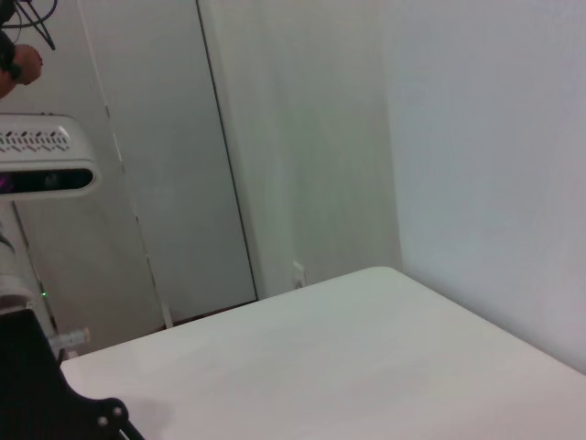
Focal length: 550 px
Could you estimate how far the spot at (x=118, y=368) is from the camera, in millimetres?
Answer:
659
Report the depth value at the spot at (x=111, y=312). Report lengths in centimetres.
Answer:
229.2
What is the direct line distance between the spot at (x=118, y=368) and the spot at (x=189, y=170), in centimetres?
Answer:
164.7
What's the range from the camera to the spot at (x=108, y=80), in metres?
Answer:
2.058
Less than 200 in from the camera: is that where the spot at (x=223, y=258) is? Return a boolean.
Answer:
true
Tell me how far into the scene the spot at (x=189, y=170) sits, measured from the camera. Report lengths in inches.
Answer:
88.3
